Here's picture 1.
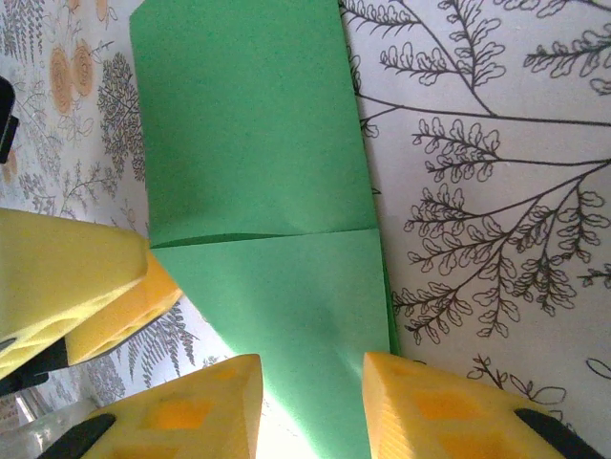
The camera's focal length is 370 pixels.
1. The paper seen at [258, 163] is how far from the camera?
11.6 cm
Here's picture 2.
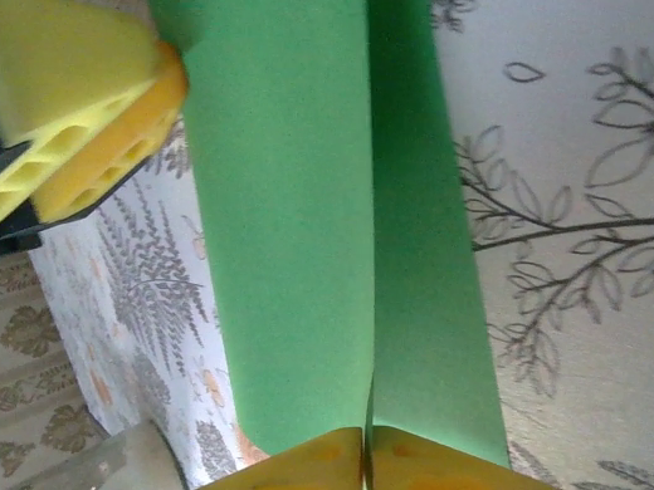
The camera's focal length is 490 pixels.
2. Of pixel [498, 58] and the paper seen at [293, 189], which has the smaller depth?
pixel [498, 58]
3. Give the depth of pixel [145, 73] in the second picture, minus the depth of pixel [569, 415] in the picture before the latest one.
5.1 cm
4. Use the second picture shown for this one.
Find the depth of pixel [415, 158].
8.4 cm
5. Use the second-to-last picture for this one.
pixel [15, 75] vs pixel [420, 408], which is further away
pixel [15, 75]
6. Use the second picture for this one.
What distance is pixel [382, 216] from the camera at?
9.3 cm
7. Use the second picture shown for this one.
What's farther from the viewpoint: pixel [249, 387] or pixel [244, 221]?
pixel [249, 387]
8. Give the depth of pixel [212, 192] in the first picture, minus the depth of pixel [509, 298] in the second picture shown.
5.4 cm
